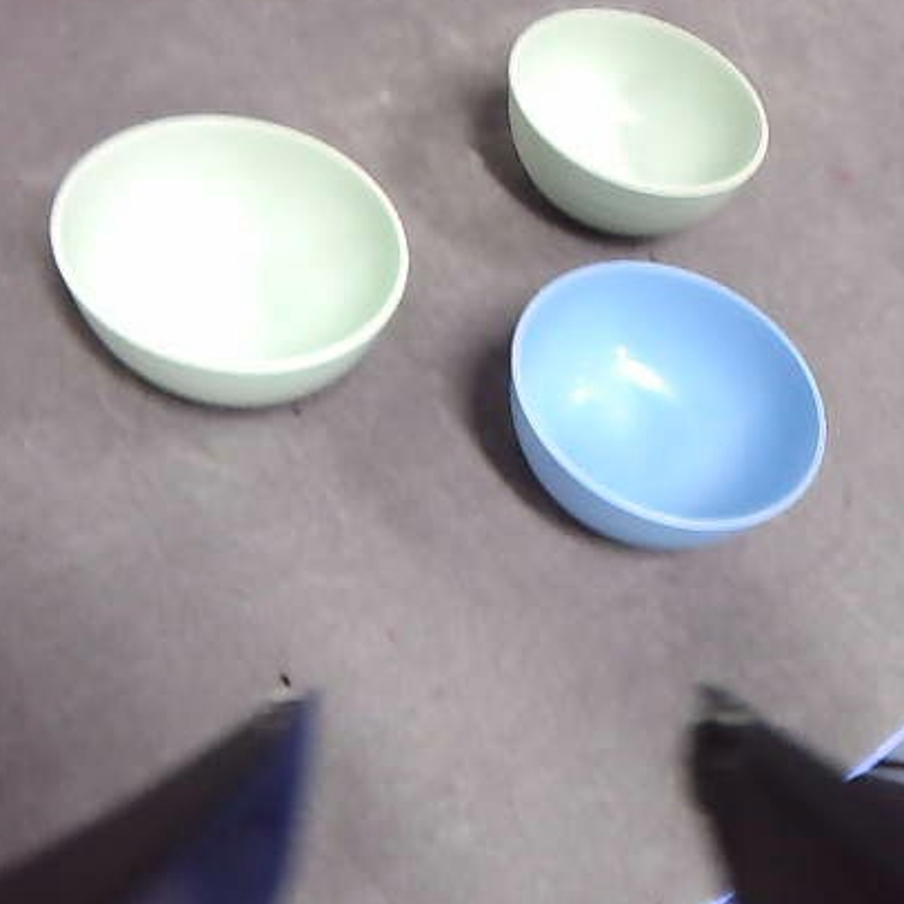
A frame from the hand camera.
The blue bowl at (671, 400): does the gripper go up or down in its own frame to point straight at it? To aim directly at the blue bowl at (671, 400), the end effector must shift, in its own frame, down.
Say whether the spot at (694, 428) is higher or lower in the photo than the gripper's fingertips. The spot at (694, 428) is higher in the photo.
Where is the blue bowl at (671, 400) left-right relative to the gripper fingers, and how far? Relative to the jaws, the side-to-side position of the blue bowl at (671, 400) is 79mm right.
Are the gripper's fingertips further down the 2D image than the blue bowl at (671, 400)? Yes.
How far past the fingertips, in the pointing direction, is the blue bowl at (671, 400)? Ignoring sideways offset, the blue bowl at (671, 400) is ahead of the fingertips along the gripper's axis by 347mm.
